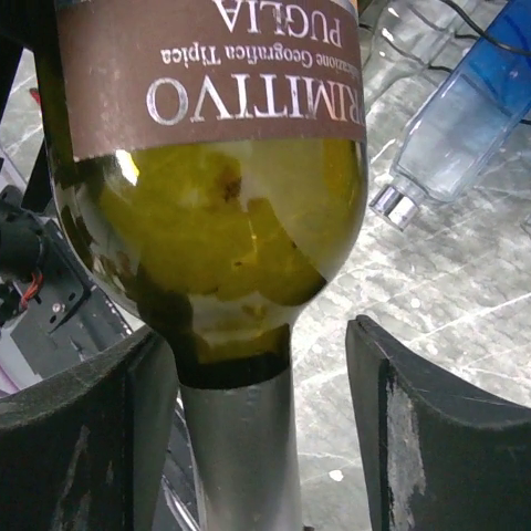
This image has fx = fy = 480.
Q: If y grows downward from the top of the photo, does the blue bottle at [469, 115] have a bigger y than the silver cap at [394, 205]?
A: no
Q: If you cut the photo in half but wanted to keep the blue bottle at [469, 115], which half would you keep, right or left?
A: right
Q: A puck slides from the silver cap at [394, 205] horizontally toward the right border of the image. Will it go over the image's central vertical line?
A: no
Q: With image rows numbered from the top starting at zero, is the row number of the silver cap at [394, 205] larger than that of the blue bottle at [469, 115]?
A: yes
